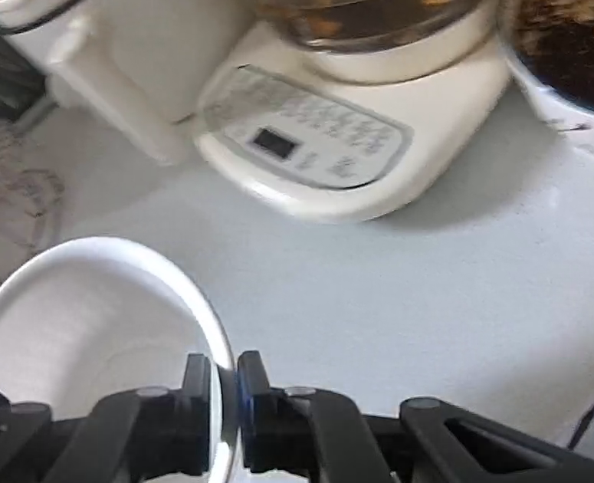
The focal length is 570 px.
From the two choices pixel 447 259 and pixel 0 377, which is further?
pixel 447 259

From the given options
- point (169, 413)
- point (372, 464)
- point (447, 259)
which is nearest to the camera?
point (372, 464)

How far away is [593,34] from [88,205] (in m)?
0.363

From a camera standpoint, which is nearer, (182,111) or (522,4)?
(522,4)

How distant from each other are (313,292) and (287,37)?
13.8 cm

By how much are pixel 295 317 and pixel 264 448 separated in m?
0.200

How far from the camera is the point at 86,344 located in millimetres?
177

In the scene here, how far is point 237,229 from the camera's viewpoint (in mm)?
339

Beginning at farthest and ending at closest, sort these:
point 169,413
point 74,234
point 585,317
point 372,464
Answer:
point 74,234
point 585,317
point 169,413
point 372,464

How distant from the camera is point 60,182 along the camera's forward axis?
0.436 m

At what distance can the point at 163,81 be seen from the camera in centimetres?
34.9

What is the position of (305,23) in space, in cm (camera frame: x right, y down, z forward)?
(0.6, -11.0, 27.3)

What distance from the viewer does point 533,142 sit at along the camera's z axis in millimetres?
284

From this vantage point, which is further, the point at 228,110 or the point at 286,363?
the point at 228,110

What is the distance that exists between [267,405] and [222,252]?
0.236 m

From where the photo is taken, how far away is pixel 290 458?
0.315 feet

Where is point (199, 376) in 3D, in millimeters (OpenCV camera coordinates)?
(-20, 29, 117)

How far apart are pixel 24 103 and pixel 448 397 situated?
0.454m

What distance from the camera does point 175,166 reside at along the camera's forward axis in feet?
1.271

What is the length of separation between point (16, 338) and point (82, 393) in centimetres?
3.0

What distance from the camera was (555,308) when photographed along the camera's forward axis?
243 mm

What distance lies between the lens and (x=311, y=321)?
0.291 metres

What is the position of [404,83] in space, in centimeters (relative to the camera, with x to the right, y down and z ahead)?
(5.8, -8.3, 29.1)
